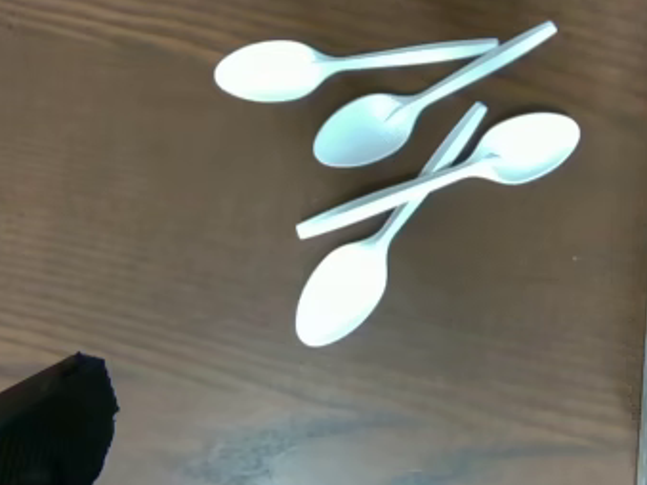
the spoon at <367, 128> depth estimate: 0.353 m.
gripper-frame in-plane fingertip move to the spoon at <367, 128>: 0.015 m to the left; 0.062 m down.
